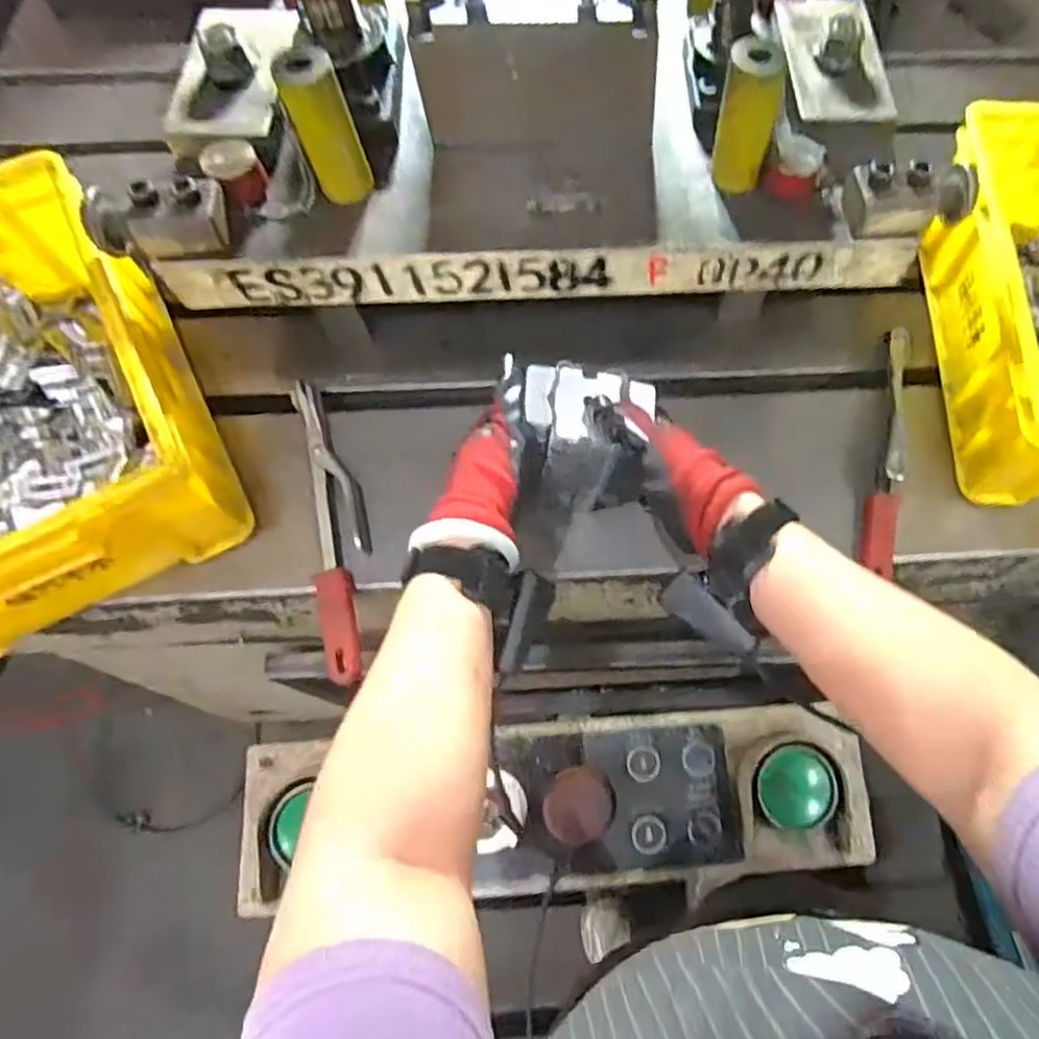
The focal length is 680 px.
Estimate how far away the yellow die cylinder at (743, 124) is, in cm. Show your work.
Opposite edges: (765, 35), (734, 196)
Actual size ≈ 12.0 cm
Apparent size = √((765 - 734)² + (196 - 35)²) = 164 px
Distance from the camera = focal length × actual size / apparent size = 680 × 12.0 / 164 = 49.8 cm
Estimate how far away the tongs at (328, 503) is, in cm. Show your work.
Opposite edges: (312, 386), (349, 689)
Actual size ≈ 25.0 cm
Apparent size = √((349 - 312)² + (689 - 386)²) = 305 px
Distance from the camera = focal length × actual size / apparent size = 680 × 25.0 / 305 = 55.7 cm
